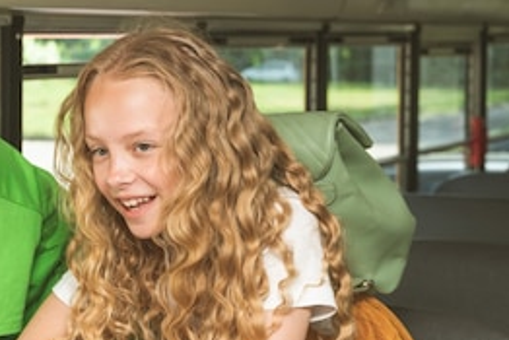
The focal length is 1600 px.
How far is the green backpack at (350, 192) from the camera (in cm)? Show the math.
Opposite edges: (300, 112), (392, 293)
Physical size ≈ 29.8 cm
Size in pixels = √((392 - 300)² + (293 - 112)²) = 203 px
Depth = focal length × physical size / size in pixels = 1600 × 29.8 / 203 = 234.9 cm
